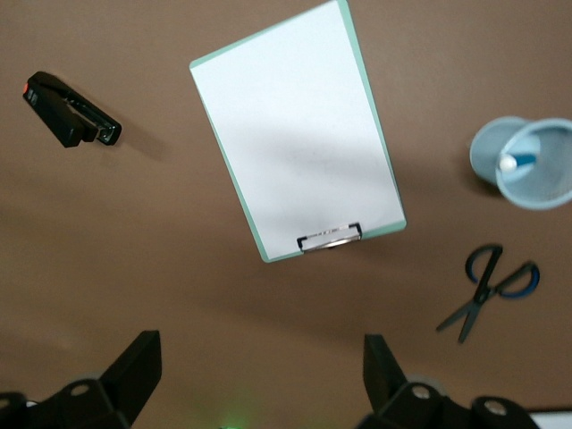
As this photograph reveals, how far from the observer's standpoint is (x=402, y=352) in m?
0.550

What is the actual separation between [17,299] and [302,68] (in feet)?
2.237

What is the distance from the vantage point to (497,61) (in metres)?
0.411

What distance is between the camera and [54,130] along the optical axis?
451 millimetres

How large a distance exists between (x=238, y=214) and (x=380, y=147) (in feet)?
0.748

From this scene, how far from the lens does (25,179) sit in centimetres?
57.7

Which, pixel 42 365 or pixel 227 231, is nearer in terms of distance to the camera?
pixel 227 231

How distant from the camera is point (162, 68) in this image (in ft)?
1.586

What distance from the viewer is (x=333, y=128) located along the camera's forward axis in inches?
18.31

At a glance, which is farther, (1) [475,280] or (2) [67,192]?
(2) [67,192]

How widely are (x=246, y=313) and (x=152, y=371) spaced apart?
45.0cm

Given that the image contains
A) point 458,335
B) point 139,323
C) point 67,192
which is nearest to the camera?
point 458,335

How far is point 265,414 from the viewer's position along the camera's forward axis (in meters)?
0.638

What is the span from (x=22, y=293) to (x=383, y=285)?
667 millimetres

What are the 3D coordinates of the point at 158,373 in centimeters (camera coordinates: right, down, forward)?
(-5.6, 6.8, 14.9)

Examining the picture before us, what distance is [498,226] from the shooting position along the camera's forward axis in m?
0.467

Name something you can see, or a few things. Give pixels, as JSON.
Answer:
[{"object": "blue marker", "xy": [517, 162]}]

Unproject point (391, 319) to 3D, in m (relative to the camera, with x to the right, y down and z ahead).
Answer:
(0.160, 0.161, 0.536)
